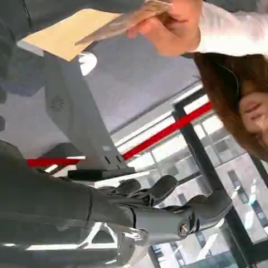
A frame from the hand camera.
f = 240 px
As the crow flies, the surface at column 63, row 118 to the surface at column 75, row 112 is 8 cm.
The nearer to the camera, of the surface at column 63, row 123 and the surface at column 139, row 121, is the surface at column 63, row 123.
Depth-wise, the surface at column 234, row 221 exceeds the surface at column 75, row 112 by 184 cm.
